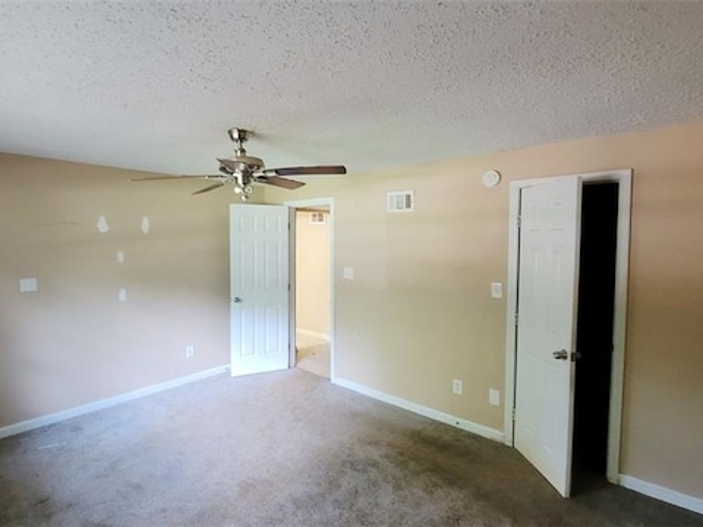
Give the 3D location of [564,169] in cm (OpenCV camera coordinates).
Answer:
(145, -65, 279)

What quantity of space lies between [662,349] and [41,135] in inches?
161

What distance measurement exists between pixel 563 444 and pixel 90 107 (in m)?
3.31

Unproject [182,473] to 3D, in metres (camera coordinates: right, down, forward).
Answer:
(-1.15, 1.42, 2.53)

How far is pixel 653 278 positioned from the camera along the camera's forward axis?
2503mm

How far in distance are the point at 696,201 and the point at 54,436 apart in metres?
4.70

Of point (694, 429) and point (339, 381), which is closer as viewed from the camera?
point (694, 429)

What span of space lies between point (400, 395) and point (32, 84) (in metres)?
3.53

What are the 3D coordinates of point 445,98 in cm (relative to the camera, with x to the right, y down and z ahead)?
(44, -79, 190)

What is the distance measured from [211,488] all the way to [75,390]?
72.1 inches

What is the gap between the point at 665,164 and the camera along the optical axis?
2.45m

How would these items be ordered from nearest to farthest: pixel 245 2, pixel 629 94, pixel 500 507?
1. pixel 245 2
2. pixel 629 94
3. pixel 500 507

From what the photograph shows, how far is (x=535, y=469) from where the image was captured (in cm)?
277

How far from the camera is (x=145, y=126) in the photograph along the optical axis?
2.22 metres

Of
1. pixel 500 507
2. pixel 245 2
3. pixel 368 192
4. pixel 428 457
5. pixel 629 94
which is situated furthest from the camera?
pixel 368 192

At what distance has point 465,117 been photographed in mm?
2208

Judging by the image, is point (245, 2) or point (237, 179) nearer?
point (245, 2)

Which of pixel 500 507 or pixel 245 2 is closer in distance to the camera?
pixel 245 2

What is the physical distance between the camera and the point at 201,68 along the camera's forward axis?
149 centimetres

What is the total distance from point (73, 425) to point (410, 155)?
11.9 ft

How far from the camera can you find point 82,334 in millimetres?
3306

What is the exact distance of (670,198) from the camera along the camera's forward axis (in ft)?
8.03

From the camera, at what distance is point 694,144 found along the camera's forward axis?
7.81 feet
